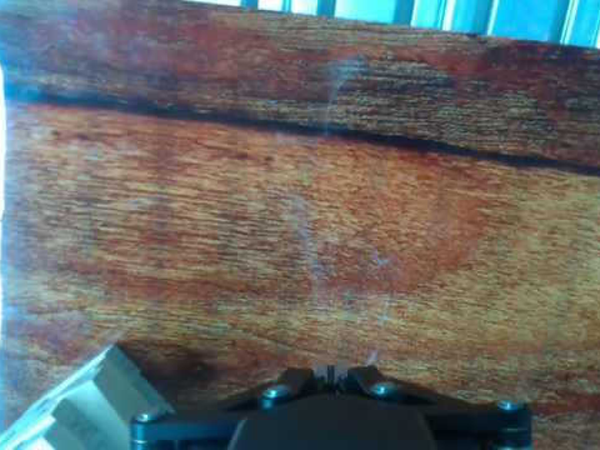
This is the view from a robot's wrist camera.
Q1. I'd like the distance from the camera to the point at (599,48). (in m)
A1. 0.281 meters

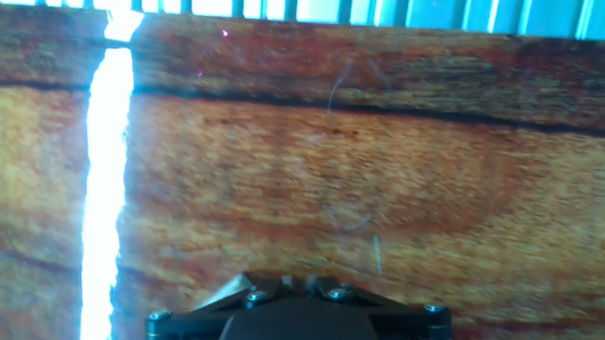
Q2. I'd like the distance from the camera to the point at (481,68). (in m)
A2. 0.307 meters

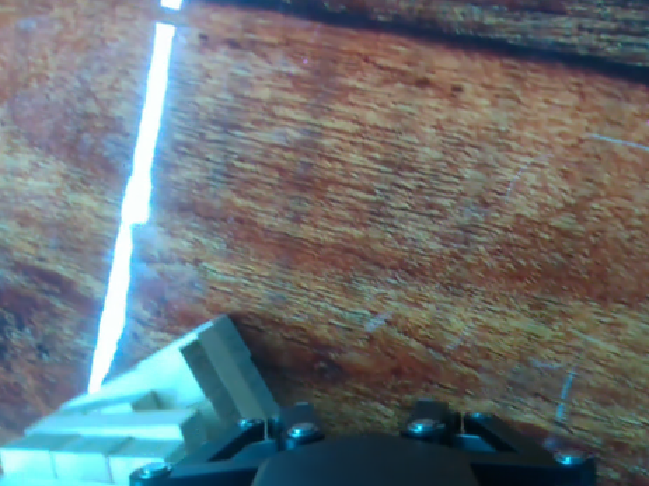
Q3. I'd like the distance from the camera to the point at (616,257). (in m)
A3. 0.247 meters

